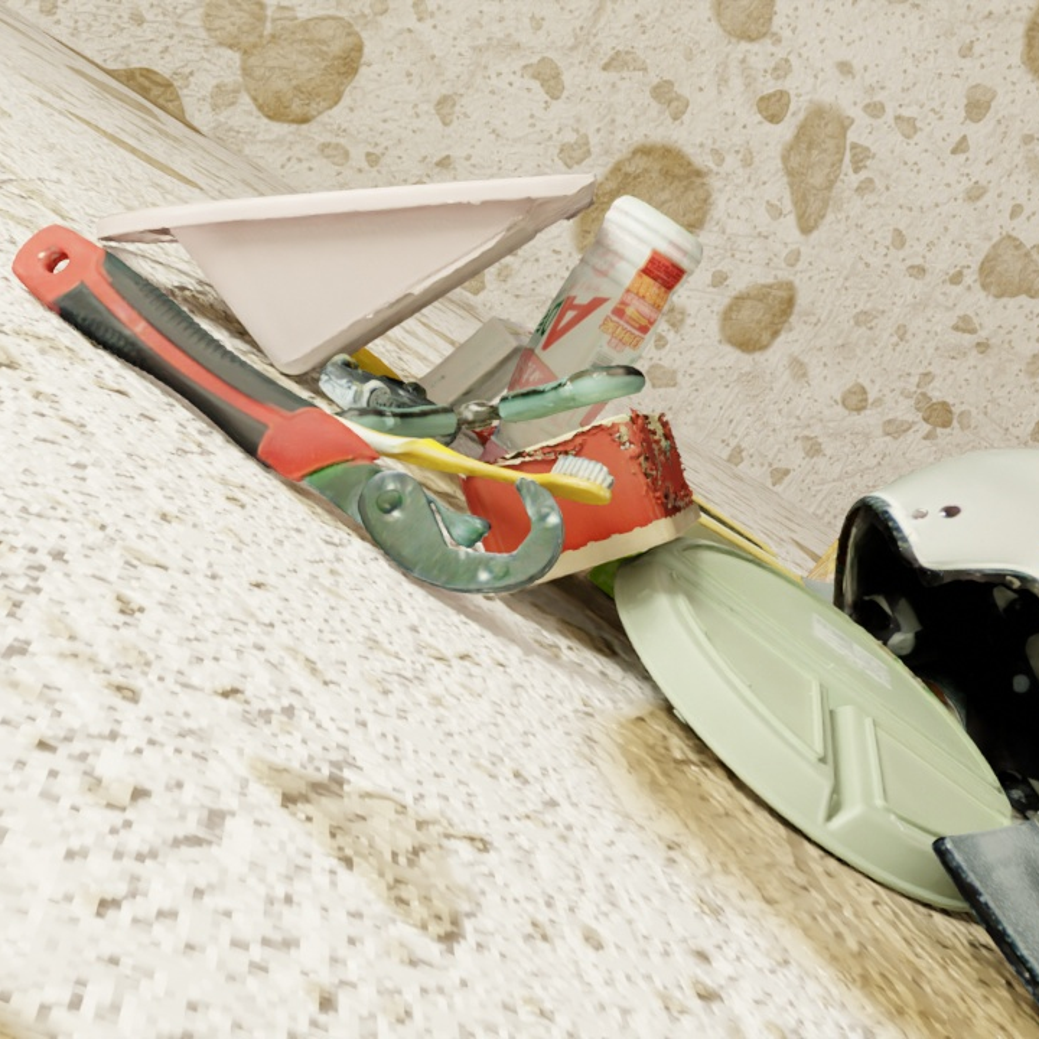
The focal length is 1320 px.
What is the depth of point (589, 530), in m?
0.595
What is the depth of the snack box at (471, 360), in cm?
91.3
